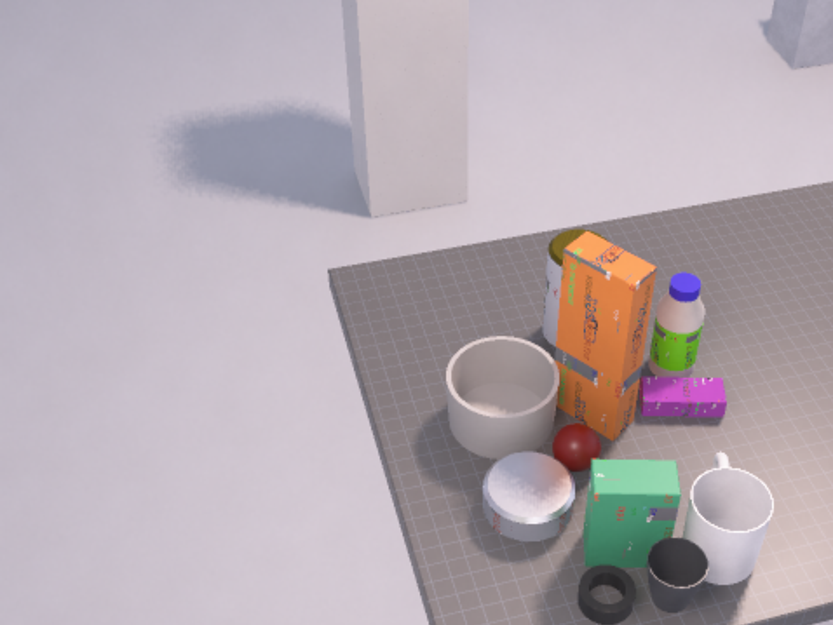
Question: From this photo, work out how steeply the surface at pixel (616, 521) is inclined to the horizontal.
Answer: 90 degrees

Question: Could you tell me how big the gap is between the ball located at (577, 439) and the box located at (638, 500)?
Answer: 60 mm

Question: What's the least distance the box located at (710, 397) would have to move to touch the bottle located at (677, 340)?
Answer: 15 mm

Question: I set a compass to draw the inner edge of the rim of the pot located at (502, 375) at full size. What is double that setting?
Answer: 101 mm

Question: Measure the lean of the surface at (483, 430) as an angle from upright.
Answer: 2 degrees

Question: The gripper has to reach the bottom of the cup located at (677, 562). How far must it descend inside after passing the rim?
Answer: 49 mm

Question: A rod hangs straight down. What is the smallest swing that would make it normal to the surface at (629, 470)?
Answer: 0 degrees

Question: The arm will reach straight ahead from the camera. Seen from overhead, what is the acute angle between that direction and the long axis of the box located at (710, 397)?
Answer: 86 degrees

